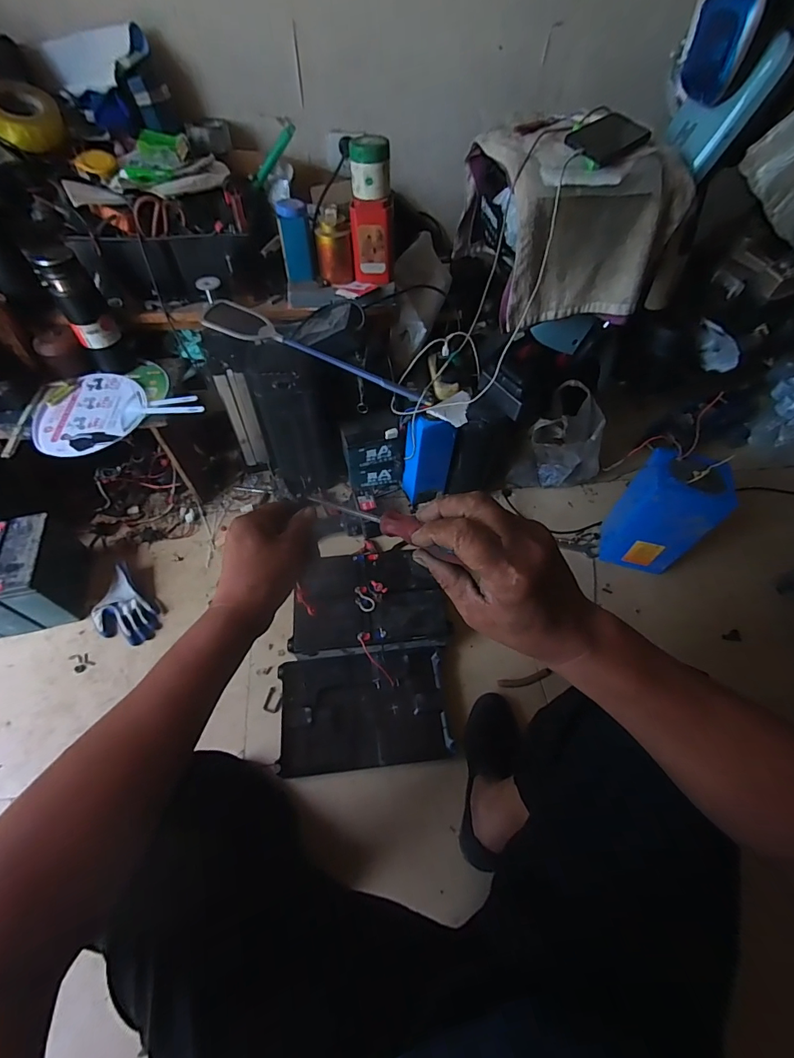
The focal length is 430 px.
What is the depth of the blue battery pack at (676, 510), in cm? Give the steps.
Edge pixels: (707, 459), (628, 568)
Real size ≈ 30.1 cm
Size in the image = √((707 - 628)² + (568 - 459)²) = 135 px
Depth = focal length × real size / size in the image = 430 × 30.1 / 135 = 95.9 cm
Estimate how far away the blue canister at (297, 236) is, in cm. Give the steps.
Edge pixels: (288, 198), (304, 283)
Real size ≈ 18.4 cm
Size in the image = √((304 - 288)² + (283 - 198)²) = 86 px
Depth = focal length × real size / size in the image = 430 × 18.4 / 86 = 92.0 cm
